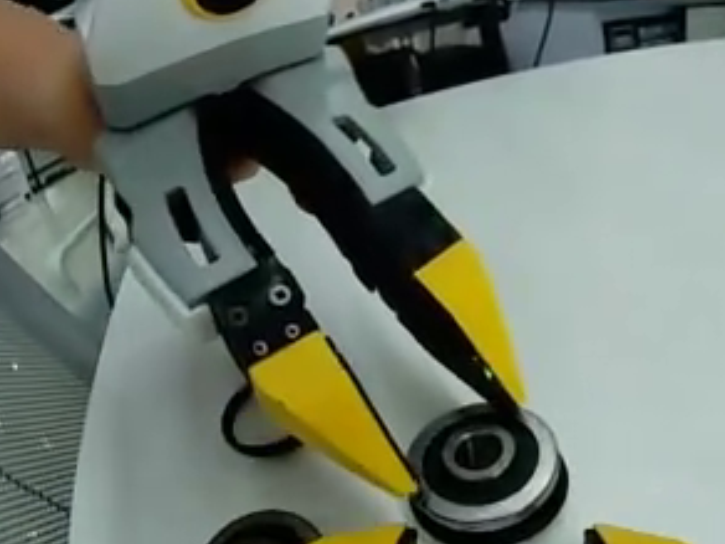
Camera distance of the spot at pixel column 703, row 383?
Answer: 144 mm.
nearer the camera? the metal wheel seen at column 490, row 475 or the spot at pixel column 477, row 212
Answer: The metal wheel seen at column 490, row 475.
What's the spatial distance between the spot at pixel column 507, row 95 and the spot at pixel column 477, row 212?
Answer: 261 mm.
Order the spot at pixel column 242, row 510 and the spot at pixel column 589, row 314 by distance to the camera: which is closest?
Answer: The spot at pixel column 242, row 510.
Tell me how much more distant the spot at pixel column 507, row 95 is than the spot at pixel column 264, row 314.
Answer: 364 mm.
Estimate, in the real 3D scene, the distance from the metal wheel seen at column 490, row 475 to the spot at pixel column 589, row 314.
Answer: 95 mm.
